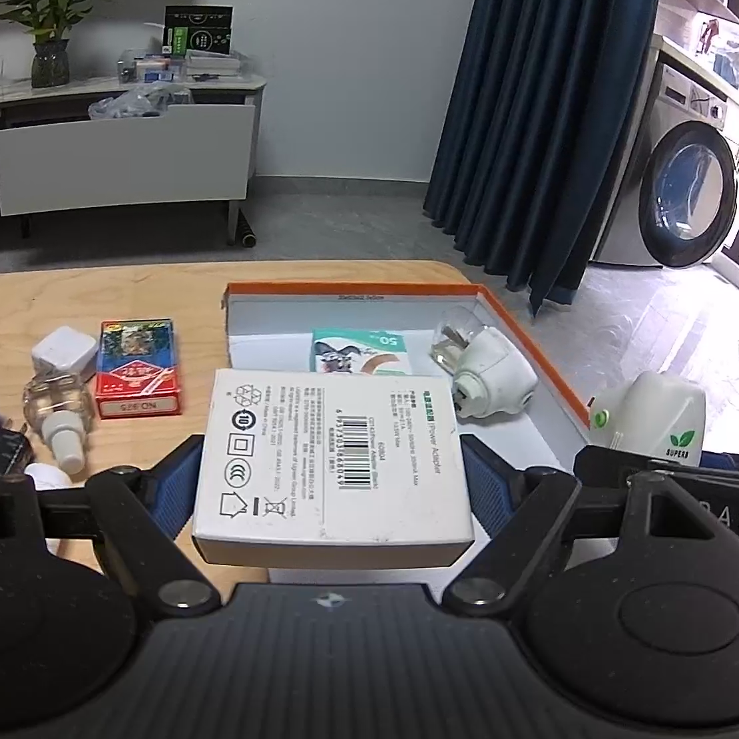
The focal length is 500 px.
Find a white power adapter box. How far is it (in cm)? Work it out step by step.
Pixel: (333, 460)
Edge pixels: (201, 466), (465, 476)
Size in the image = sqrt((465 - 201)^2 + (476 - 466)^2) = 264 px
Real size: about 7.0 cm
Depth = focal length * real size / size in the image = 500 * 7.0 / 264 = 13.3 cm
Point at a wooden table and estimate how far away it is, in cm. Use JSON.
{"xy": [3, 310], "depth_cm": 37.8}
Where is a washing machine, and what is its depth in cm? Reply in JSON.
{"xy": [682, 197], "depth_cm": 138.8}
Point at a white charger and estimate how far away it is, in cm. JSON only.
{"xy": [64, 350], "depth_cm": 31.3}
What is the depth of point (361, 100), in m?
1.537
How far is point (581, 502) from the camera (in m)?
0.091
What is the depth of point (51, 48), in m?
0.937
